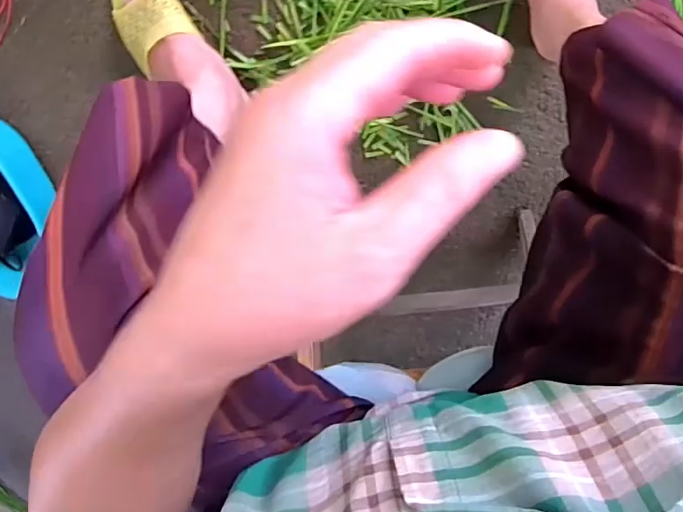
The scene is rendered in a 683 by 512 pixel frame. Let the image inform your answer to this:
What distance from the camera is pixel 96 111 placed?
1.233ft

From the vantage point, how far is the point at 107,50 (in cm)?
64.6

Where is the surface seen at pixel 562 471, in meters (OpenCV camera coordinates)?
(0.091, 0.099, 0.212)

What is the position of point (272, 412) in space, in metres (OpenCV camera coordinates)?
(-0.049, 0.109, 0.363)

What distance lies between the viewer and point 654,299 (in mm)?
238

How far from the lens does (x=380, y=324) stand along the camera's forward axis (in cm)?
87.8

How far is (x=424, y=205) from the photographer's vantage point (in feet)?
0.545

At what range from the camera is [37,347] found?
0.884 ft

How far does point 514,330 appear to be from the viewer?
0.393 m

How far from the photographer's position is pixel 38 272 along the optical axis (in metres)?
0.284

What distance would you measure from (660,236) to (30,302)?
0.339 m

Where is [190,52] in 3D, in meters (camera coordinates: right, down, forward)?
(-0.183, -0.227, 0.584)

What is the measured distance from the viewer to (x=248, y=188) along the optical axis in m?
0.154
